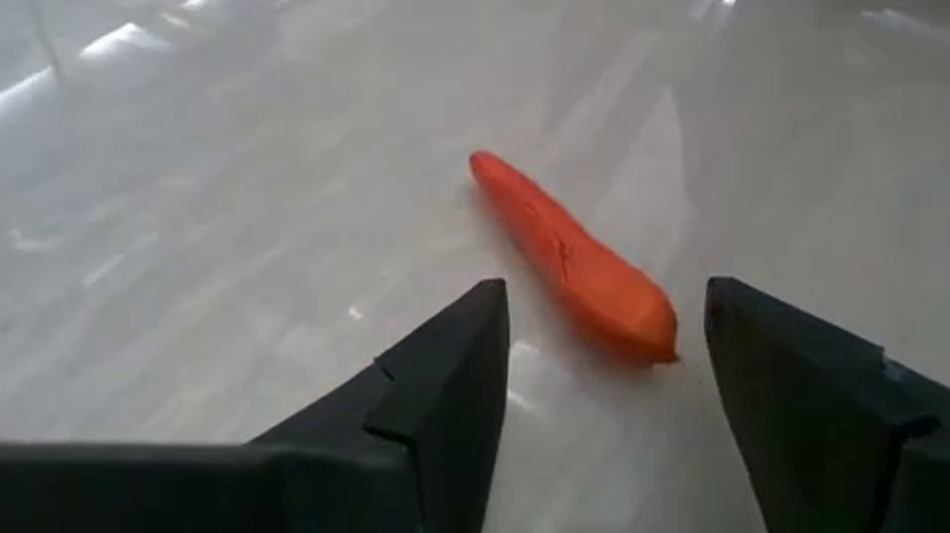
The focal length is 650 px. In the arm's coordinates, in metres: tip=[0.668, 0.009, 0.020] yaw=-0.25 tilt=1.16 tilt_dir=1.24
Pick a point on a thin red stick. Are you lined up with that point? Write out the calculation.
Thin red stick: pixel (570, 260)
Where the gripper would land if lowered straight down: (604, 316)
Offset right in the image ~ -0.006 m
Offset up in the image ~ 0.010 m
Image right, in the arm's axes = (cos(yaw), sin(yaw)) = (cos(-0.25), sin(-0.25)) = (0.969, -0.247)
Image up, in the arm's axes = (-sin(yaw), cos(yaw)) = (0.247, 0.969)
Move = offset right * image right + offset up * image up = -0.006 * (0.969, -0.247) + 0.010 * (0.247, 0.969) = (-0.003, 0.011) m
New position = tip + move = (0.668, 0.009) + (-0.003, 0.011) = (0.665, 0.020) m
Distance to move = sqrt((-0.003)**2 + 0.011**2) = 0.011 m
Lined up (within 0.02 m)? 0.011 < 0.02, so yes
